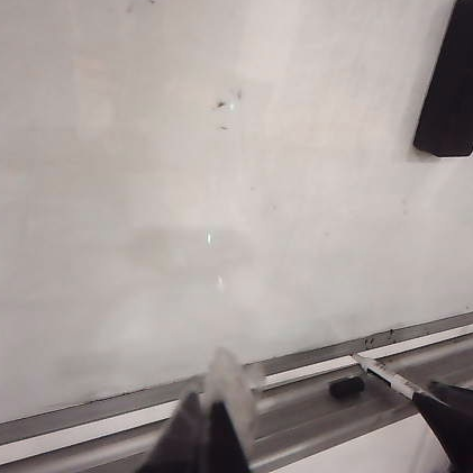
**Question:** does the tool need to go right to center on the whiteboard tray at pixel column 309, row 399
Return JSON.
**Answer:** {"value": true}

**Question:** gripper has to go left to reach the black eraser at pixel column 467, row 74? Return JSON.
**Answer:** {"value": false}

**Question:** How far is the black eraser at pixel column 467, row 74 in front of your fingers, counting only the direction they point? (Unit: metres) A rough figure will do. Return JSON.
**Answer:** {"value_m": 0.34}

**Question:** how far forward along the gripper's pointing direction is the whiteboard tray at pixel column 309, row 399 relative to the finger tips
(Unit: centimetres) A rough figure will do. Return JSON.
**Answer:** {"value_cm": 27}

